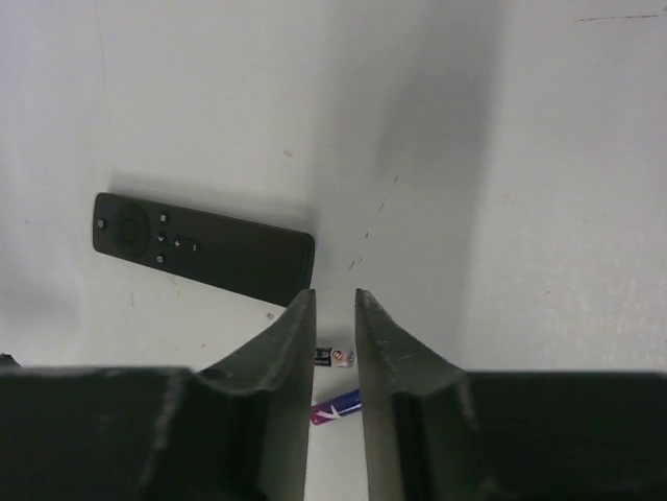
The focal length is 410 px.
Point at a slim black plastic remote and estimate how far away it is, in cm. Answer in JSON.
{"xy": [263, 261], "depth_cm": 21.3}
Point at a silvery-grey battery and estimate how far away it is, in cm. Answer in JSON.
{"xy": [327, 357], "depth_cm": 20.6}
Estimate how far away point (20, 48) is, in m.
0.292
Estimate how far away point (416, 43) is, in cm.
18.5
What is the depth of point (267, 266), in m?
0.213
